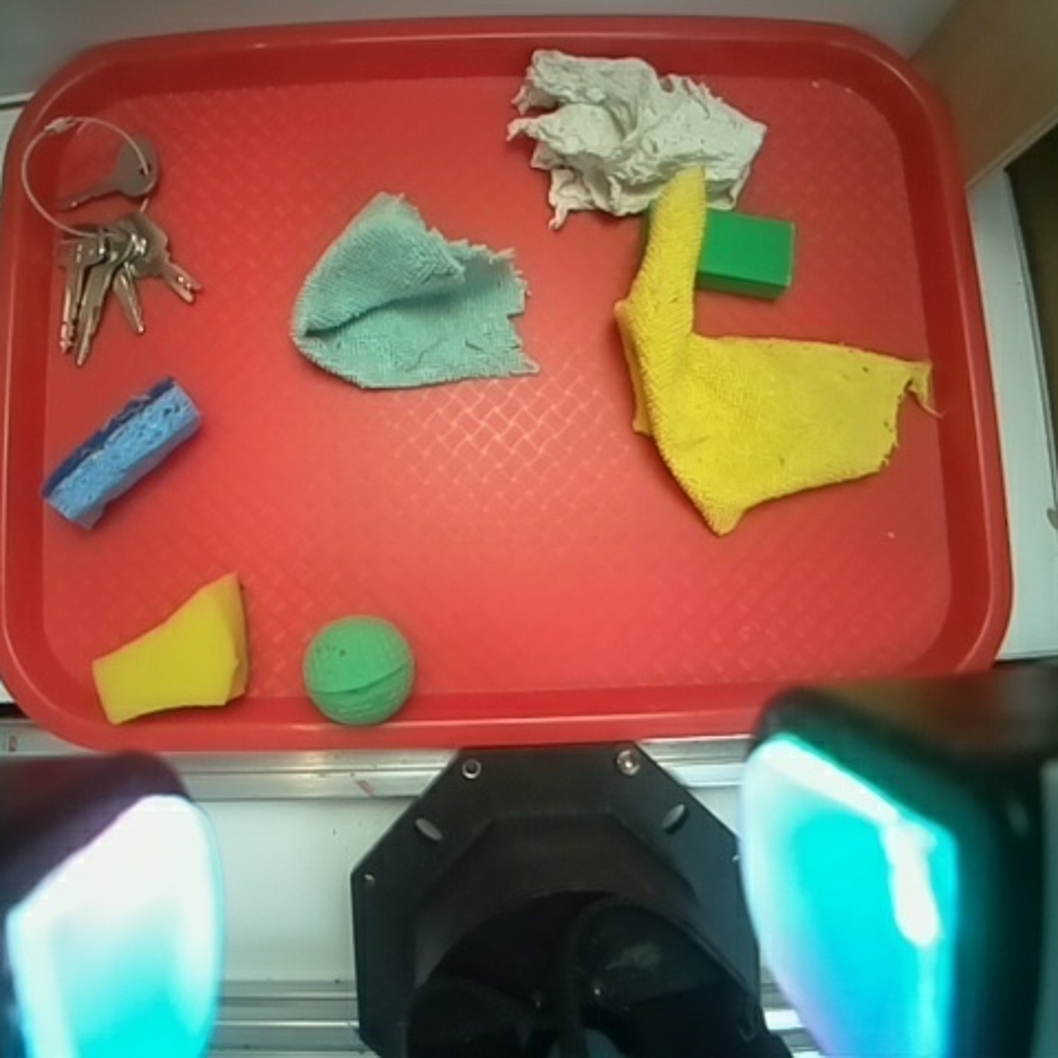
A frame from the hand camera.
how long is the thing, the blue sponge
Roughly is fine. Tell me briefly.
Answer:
Roughly 7 cm.
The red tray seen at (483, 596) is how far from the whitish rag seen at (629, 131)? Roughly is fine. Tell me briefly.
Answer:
I'd say 19 cm.
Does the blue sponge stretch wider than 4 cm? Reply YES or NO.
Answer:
NO
